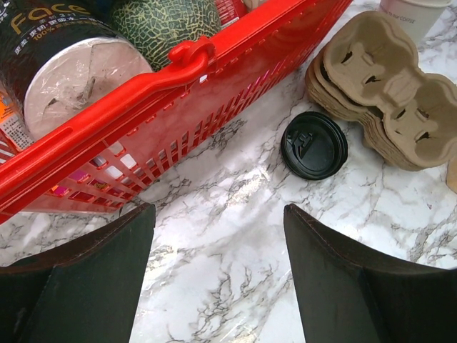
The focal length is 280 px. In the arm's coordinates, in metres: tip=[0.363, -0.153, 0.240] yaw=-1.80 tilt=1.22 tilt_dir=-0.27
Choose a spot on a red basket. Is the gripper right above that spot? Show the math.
Red basket: pixel (131, 116)
Where the gripper would land: (204, 247)
Error right in the image ≈ -0.047 m
Error up in the image ≈ 0.044 m
Image right, in the arm's axes = (cos(yaw), sin(yaw)) = (cos(-1.80), sin(-1.80)) = (-0.227, -0.974)
Image up, in the arm's axes = (-sin(yaw), cos(yaw)) = (0.974, -0.227)
Move = error right × image right + error up × image up = -0.047 × (-0.227, -0.974) + 0.044 × (0.974, -0.227) = (0.054, 0.036) m
Goal = tip + move = (0.363, -0.153) + (0.054, 0.036) = (0.417, -0.117) m
Distance to move = √(0.054² + 0.036²) = 0.065 m
Lined up (within 0.02 m)? 0.065 ≥ 0.02, so no
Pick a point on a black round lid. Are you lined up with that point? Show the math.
Black round lid: pixel (313, 142)
Where the gripper would land: (204, 247)
Error right in the image ≈ 0.144 m
Error up in the image ≈ 0.139 m
Image right, in the arm's axes = (cos(yaw), sin(yaw)) = (cos(-1.80), sin(-1.80)) = (-0.227, -0.974)
Image up, in the arm's axes = (-sin(yaw), cos(yaw)) = (0.974, -0.227)
Move = error right × image right + error up × image up = 0.144 × (-0.227, -0.974) + 0.139 × (0.974, -0.227) = (0.103, -0.172) m
Goal = tip + move = (0.363, -0.153) + (0.103, -0.172) = (0.466, -0.325) m
Distance to move = √(0.103² + (-0.172)²) = 0.200 m
Lined up (within 0.02 m)? 0.200 ≥ 0.02, so no
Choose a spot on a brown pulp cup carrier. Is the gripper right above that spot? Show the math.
Brown pulp cup carrier: pixel (370, 57)
Where the gripper would land: (204, 247)
Error right in the image ≈ 0.220 m
Error up in the image ≈ 0.251 m
Image right, in the arm's axes = (cos(yaw), sin(yaw)) = (cos(-1.80), sin(-1.80)) = (-0.227, -0.974)
Image up, in the arm's axes = (-sin(yaw), cos(yaw)) = (0.974, -0.227)
Move = error right × image right + error up × image up = 0.220 × (-0.227, -0.974) + 0.251 × (0.974, -0.227) = (0.195, -0.271) m
Goal = tip + move = (0.363, -0.153) + (0.195, -0.271) = (0.558, -0.424) m
Distance to move = √(0.195² + (-0.271)²) = 0.334 m
Lined up (within 0.02 m)? 0.334 ≥ 0.02, so no
